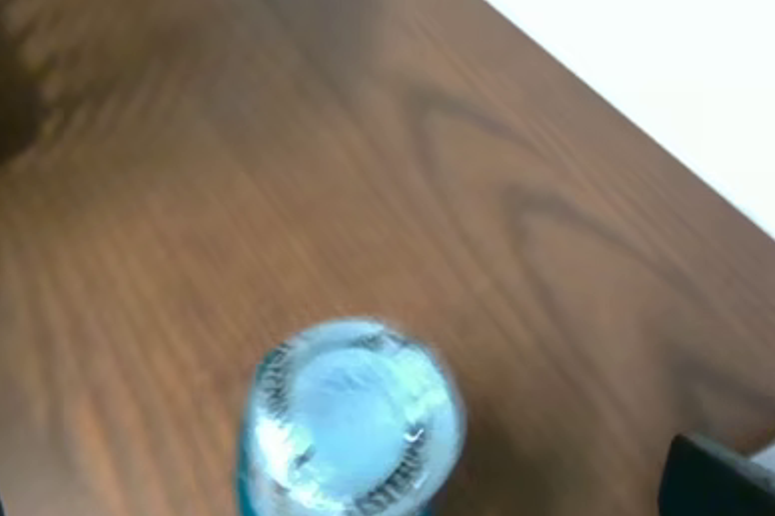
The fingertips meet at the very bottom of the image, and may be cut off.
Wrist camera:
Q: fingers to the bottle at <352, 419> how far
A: 1.5 centimeters
